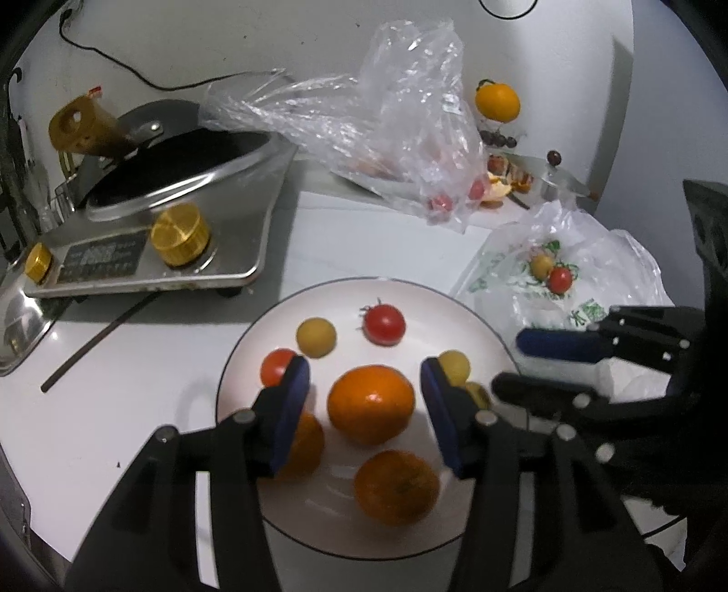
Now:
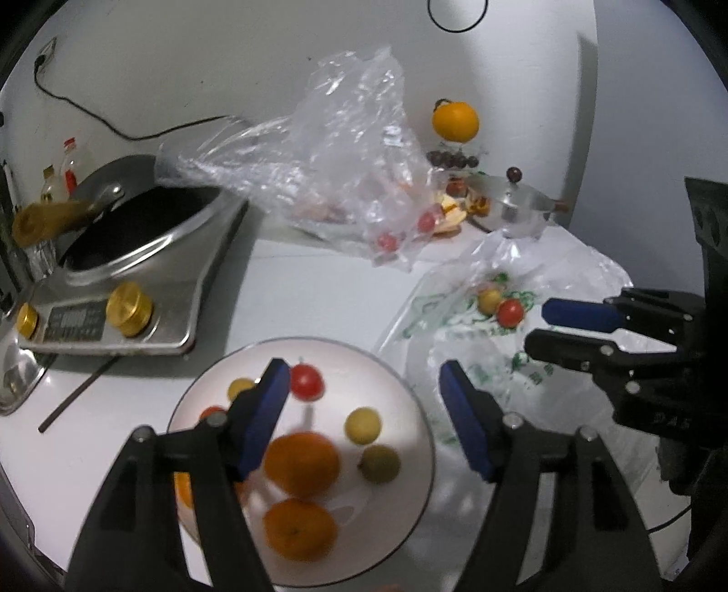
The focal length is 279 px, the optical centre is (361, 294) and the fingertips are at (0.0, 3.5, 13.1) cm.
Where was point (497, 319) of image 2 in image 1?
[547, 284]
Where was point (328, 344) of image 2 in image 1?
[409, 285]
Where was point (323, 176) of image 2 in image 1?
[378, 134]
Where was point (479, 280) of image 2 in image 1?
[539, 242]
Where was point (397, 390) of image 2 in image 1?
[484, 334]
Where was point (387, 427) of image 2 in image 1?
[475, 372]
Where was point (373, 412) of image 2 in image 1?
[462, 355]
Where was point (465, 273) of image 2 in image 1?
[526, 235]
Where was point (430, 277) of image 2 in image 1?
[497, 233]
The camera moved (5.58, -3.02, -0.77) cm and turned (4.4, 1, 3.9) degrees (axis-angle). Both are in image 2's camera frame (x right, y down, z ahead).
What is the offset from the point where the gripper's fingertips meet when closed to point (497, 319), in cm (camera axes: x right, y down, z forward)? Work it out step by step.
Match in image 1: (547, 284)
Lens distortion: too large to triangulate
Depth ≈ 26.1 cm
Right of the camera ≈ 13.9 cm
Down from the camera ≈ 2.5 cm
Offset = (right, down, depth) - fingertips = (13.9, 2.5, 26.1) - (0.0, 3.5, 13.1) = (13.9, -1.0, 13.0) cm
If I closed now, would that point be between the fingertips? no
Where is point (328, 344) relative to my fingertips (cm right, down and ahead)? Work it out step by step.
Match in image 1: (409, 285)
Lens distortion: small
With the camera's turn undone = (409, 285) rotated by (-4.4, -1, -3.9) degrees = (404, 303)
Disparity in x = 404 - 328 = 76 px
Pixels from centre = 404 - 361 = 43 px
Depth = (focal length · move right - pixels from centre · move ahead) / disparity = (279 · 5.58 - 43 · (-0.77)) / 76 = (1556.82 - (-33.11)) / 76 = 1589.93 / 76 = 20.9 cm
Right of the camera = (x - centre x) · depth / focal length = (328 - 361) · 20.9 / 279 = -2.5 cm
Down from the camera = (y - centre y) · depth / focal length = (344 - 294) · 20.9 / 279 = 3.7 cm
Offset = (right, down, depth) - fingertips = (-2.5, 3.7, 20.9) - (0.0, 3.5, 13.1) = (-2.5, 0.2, 7.8) cm
If I closed now, would that point be between the fingertips? no
